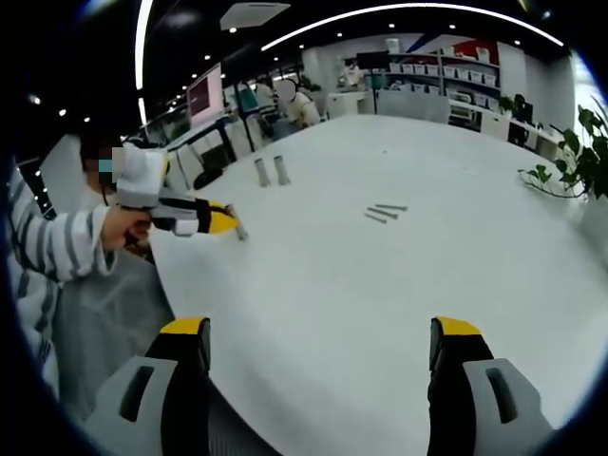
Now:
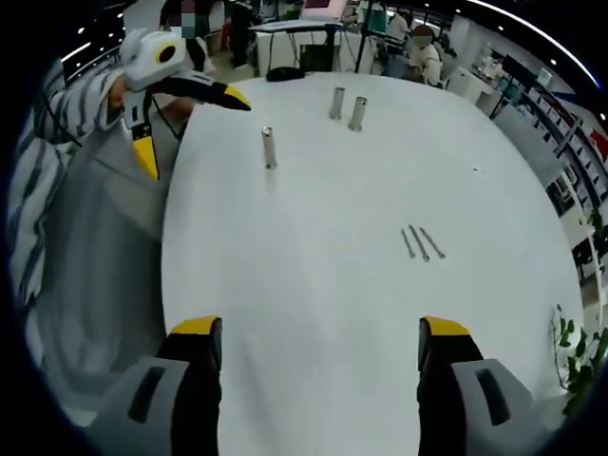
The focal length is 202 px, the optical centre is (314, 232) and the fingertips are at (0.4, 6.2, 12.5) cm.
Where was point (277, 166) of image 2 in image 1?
[249, 235]
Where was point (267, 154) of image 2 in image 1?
[237, 229]
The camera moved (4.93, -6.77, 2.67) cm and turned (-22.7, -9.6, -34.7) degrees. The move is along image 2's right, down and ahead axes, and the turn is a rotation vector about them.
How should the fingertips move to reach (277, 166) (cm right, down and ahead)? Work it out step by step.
Same point in image 1: (249, 235)
Lens distortion: small
Without the rotation = (249, 235) rotated by (22.7, 9.6, 34.7) degrees = (314, 126)
Parallax in y = 126 - 166 = -40 px
Pixels from centre = 126 - 232 = -106 px
Depth = (focal length * move down - pixels from centre * move ahead) / parallax = (202 * (-6.77) - (-106) * 2.67) / (-40) = (-1367.54 - (-283.02)) / (-40) = -1084.52 / (-40) = 27.1 cm
Right of the camera ≈ -5.1 cm
Down from the camera ≈ -9.3 cm
From the fingertips = (right, down, depth) - fingertips = (-5.1, -9.3, 27.1) - (0.4, 6.2, 12.5) = (-5.5, -15.5, 14.6) cm
Between the fingers? no
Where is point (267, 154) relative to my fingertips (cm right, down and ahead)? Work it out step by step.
Same point in image 1: (237, 229)
Lens distortion: small
Without the rotation = (237, 229) rotated by (22.7, 9.6, 34.7) degrees = (306, 112)
Parallax in y = 112 - 154 = -42 px
Pixels from centre = 112 - 232 = -120 px
Depth = (focal length * move down - pixels from centre * move ahead) / parallax = (202 * (-6.77) - (-120) * 2.67) / (-42) = (-1367.54 - (-320.4)) / (-42) = -1047.14 / (-42) = 24.9 cm
Right of the camera ≈ -6.2 cm
Down from the camera ≈ -10.5 cm
From the fingertips = (right, down, depth) - fingertips = (-6.2, -10.5, 24.9) - (0.4, 6.2, 12.5) = (-6.6, -16.7, 12.4) cm
Between the fingers? no
